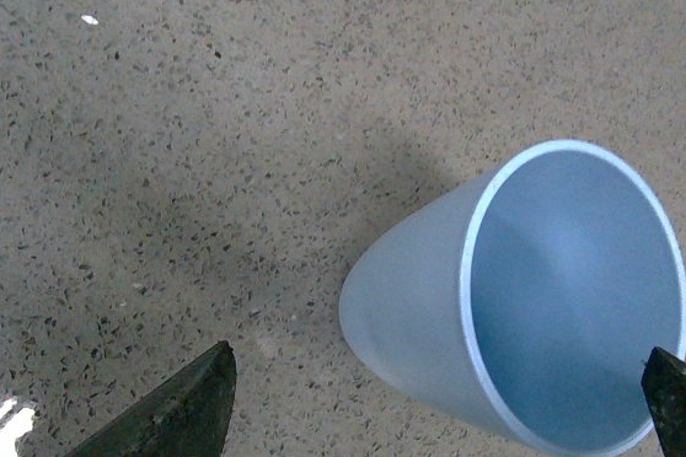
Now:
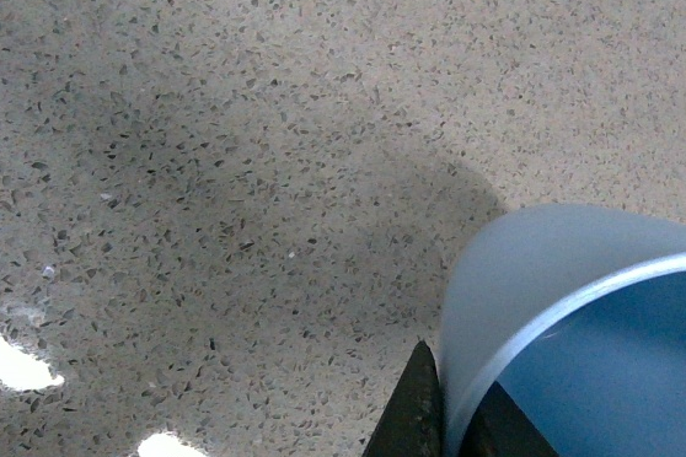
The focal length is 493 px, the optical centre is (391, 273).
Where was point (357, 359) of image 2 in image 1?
[359, 403]
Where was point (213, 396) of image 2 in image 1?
[234, 445]
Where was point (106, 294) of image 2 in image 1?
[141, 365]
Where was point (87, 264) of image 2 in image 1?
[125, 342]
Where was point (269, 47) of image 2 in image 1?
[262, 147]
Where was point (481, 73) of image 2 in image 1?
[448, 141]
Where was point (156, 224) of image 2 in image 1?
[178, 303]
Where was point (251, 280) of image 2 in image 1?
[260, 343]
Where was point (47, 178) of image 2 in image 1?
[90, 276]
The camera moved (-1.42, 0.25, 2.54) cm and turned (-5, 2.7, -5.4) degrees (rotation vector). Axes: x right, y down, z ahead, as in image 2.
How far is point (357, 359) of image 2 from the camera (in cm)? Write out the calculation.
Same point in image 1: (359, 403)
Lens distortion: small
Corrected for the turn = (359, 403) rotated by (5, -2.7, 5.4) degrees = (326, 354)
Disparity in x = 326 - 357 = -31 px
Pixels from centre = 326 - 391 = -65 px
Depth = (focal length · move right - pixels from centre · move ahead) / disparity = (493 · (-1.42) - (-65) · 2.54) / (-31) = (-700.06 - (-165.1)) / (-31) = -534.96 / (-31) = 17.3 cm
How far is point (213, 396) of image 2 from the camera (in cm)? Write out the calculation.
Same point in image 1: (234, 445)
Lens distortion: small
Corrected for the turn = (234, 445) rotated by (5, -2.7, 5.4) degrees = (199, 384)
Disparity in x = 199 - 213 = -14 px
Pixels from centre = 199 - 391 = -192 px
Depth = (focal length · move right - pixels from centre · move ahead) / disparity = (493 · (-1.42) - (-192) · 2.54) / (-14) = (-700.06 - (-487.68)) / (-14) = -212.38 / (-14) = 15.2 cm
